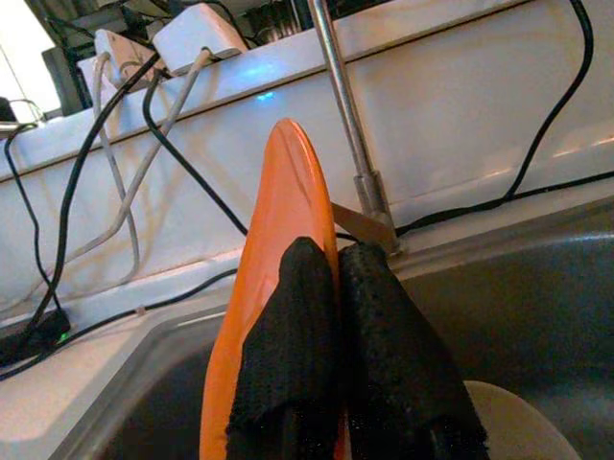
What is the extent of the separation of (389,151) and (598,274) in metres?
0.234

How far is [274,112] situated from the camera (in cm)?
42.6

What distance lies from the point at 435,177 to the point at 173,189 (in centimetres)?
31.3

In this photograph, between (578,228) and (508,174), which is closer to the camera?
(578,228)

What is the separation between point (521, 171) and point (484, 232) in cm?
9.7

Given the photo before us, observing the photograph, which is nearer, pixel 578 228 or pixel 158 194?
pixel 578 228

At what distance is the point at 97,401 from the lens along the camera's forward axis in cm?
32.6

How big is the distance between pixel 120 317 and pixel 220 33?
354mm

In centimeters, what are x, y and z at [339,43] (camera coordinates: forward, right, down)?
(38.0, 3.1, -18.1)

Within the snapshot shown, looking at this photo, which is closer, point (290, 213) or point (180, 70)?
point (290, 213)

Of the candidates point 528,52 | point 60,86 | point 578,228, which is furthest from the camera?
point 60,86

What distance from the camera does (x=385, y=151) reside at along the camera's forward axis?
1.456 feet

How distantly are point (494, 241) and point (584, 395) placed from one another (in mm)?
169

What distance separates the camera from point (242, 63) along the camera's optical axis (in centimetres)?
39.6

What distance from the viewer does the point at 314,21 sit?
0.350 metres

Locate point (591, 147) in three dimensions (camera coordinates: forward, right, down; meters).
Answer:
(0.433, 0.324, -0.089)

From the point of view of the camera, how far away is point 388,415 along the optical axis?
56mm

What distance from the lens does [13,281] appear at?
49.9 centimetres

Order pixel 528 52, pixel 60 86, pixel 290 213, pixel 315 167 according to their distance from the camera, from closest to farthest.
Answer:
pixel 315 167 → pixel 290 213 → pixel 528 52 → pixel 60 86

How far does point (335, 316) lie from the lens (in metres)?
0.070

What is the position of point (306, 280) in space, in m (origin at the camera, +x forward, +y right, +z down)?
(0.074, 0.000, 0.011)

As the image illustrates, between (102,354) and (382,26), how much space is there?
17.84 inches

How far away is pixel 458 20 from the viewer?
381 millimetres
